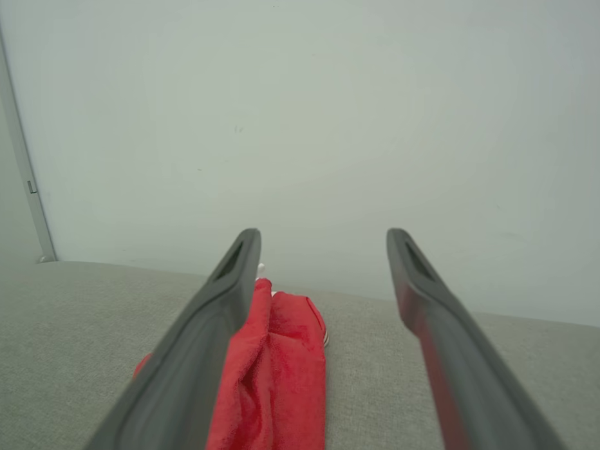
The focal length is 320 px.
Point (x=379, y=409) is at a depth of 281 millimeters.
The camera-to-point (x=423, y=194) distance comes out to 591 millimeters.
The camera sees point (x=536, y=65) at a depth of 482 millimeters.
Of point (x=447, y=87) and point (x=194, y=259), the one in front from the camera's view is point (x=447, y=87).
